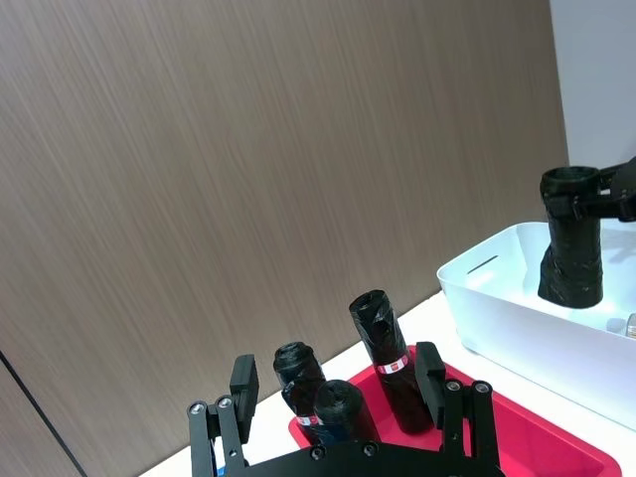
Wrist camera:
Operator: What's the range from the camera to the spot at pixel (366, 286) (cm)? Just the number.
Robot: 63.7
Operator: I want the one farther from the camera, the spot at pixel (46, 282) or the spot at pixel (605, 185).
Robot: spot at pixel (46, 282)
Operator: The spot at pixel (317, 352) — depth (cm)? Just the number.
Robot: 61.0
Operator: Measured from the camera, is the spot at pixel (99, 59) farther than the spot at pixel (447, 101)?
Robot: No.
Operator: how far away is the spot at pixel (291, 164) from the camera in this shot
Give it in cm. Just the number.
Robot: 55.3
